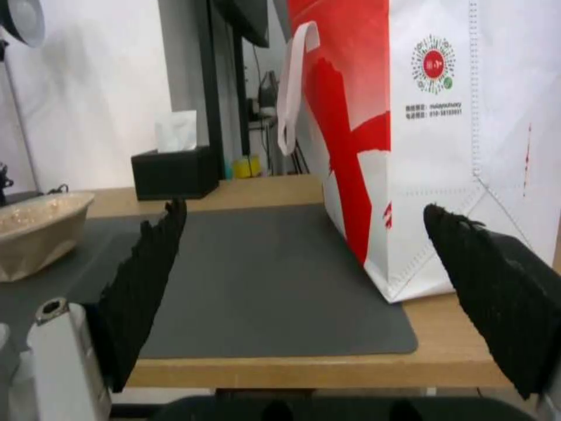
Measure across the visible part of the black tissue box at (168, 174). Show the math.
Physical size ≈ 22.5 cm
Opposite edges: (134, 177), (217, 171)
Apparent size = sqrt((217 - 134)^2 + (177 - 171)^2) = 83 px
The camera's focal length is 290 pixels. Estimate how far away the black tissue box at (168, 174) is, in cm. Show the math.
Depth = focal length * physical size / apparent size = 290 * 22.5 / 83 = 78.6 cm
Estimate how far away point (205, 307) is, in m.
0.37
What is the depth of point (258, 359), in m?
0.29
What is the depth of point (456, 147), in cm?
29.9
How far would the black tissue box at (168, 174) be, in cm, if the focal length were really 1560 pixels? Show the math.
Depth = focal length * physical size / apparent size = 1560 * 22.5 / 83 = 422.9 cm
